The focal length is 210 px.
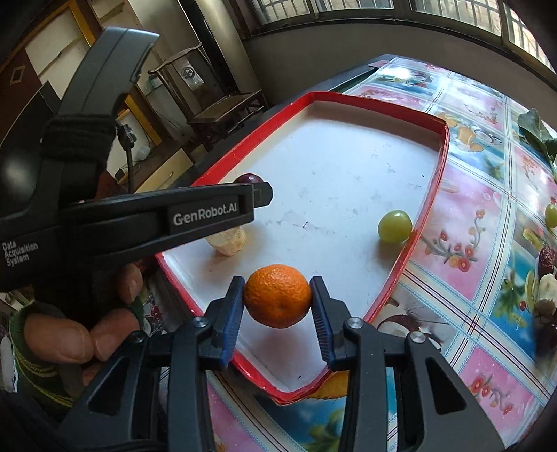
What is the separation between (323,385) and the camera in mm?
106

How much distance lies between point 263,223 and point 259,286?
90 mm

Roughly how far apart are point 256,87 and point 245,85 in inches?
4.89

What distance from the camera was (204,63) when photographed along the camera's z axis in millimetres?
1154

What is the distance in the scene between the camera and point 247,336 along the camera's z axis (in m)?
0.138

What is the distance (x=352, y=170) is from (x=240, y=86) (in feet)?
5.664

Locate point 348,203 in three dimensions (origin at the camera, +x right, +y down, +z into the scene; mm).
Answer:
(61, -22, 173)

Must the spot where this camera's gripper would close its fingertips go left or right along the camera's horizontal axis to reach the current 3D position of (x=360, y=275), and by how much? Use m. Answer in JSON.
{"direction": "right", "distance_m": 0.057}

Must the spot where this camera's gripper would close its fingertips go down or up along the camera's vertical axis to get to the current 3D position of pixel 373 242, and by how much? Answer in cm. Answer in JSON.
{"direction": "up", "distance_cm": 2.7}

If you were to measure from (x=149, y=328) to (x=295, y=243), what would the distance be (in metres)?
0.160

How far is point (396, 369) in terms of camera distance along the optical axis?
0.062 metres

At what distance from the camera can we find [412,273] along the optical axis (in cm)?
12.8

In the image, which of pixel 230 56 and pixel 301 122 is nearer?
pixel 301 122

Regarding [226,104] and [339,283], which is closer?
[339,283]

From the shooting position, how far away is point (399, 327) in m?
0.111

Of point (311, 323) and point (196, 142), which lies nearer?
point (311, 323)

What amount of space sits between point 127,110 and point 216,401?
1976 millimetres

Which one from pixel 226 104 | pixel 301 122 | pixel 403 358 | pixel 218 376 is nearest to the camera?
pixel 403 358

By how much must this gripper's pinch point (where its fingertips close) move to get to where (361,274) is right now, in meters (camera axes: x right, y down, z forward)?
(0.058, -0.005, 0.009)

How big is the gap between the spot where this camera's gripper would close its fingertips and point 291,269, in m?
0.023

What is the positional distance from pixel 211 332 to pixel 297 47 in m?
1.715

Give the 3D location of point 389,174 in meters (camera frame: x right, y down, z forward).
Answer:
(0.106, -0.052, 0.177)

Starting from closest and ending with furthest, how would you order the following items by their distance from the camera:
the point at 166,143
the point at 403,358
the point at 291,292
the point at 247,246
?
the point at 403,358, the point at 291,292, the point at 247,246, the point at 166,143

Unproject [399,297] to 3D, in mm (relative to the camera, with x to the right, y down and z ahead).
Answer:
(84, 46, 122)

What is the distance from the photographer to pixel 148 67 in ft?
3.638

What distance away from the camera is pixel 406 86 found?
0.272m

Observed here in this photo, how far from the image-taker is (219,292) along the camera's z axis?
163 millimetres
